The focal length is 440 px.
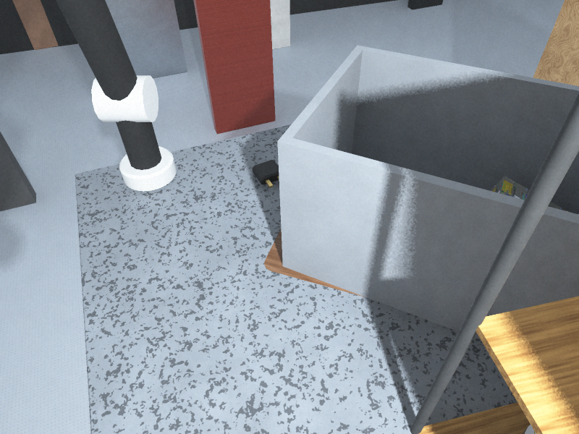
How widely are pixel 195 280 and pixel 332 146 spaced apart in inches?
10.83

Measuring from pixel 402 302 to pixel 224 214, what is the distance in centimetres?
31.1

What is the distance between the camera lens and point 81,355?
1.482 meters

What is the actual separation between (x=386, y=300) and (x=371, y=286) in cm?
2.9

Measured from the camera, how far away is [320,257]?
58.3cm

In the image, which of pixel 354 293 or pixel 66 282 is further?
pixel 66 282

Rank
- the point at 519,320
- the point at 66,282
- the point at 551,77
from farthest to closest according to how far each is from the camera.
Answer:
the point at 66,282
the point at 551,77
the point at 519,320

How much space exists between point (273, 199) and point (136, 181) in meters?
0.230

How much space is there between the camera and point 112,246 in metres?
0.669

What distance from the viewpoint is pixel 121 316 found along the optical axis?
1.911 ft

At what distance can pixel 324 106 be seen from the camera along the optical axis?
552mm

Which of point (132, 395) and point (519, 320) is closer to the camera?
point (519, 320)

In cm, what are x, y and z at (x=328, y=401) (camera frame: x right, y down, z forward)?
(4.4, 21.0, 50.0)

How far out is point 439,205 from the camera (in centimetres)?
44.1

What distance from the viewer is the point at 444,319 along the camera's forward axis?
55.5 centimetres

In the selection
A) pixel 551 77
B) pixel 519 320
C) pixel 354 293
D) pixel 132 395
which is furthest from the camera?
pixel 551 77

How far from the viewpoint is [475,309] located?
302 millimetres

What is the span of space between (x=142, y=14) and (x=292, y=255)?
2.438 meters

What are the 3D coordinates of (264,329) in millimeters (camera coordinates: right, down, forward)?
(-32, 145, 566)

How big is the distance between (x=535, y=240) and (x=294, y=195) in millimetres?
256

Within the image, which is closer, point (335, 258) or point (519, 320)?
point (519, 320)

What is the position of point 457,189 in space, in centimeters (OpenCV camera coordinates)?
(16.1, -2.6, 42.0)

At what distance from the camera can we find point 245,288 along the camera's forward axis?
61.0cm
